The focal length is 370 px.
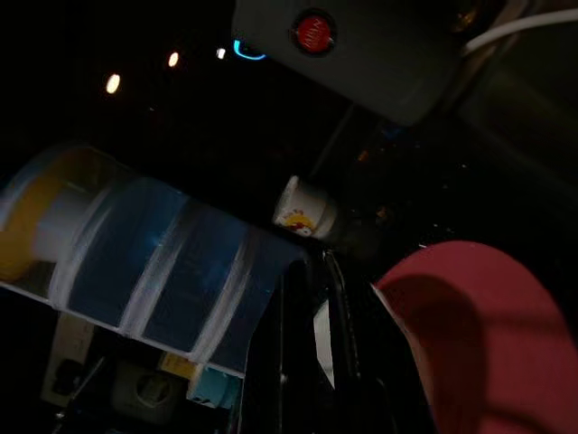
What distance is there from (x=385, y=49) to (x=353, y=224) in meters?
0.216

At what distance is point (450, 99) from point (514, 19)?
9.9 cm

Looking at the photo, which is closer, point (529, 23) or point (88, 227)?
point (529, 23)

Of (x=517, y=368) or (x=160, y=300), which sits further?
(x=160, y=300)

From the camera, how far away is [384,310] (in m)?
0.083

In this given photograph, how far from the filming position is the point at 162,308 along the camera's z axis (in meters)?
0.525

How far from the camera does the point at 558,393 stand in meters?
0.146

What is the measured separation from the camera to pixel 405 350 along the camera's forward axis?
73 millimetres

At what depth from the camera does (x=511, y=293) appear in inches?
7.23

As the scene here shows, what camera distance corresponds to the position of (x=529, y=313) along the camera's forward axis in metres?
0.170

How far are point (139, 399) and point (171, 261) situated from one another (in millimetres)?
353

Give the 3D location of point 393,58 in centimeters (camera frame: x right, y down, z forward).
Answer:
(11.5, -16.3, 39.8)

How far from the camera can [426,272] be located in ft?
0.848

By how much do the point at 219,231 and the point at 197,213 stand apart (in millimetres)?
53

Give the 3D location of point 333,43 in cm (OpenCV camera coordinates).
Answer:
(4.9, -17.5, 39.1)

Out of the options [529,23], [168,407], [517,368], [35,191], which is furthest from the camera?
[168,407]

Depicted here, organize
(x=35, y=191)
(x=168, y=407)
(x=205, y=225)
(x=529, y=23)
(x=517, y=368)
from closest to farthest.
1. (x=517, y=368)
2. (x=529, y=23)
3. (x=35, y=191)
4. (x=205, y=225)
5. (x=168, y=407)

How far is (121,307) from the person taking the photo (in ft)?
1.703

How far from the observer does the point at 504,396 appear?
173 millimetres

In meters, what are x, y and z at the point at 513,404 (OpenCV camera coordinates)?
(0.104, 0.090, 0.166)

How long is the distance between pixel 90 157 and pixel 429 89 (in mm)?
466

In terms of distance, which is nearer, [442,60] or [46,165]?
[442,60]

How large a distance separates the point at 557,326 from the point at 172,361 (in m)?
0.696
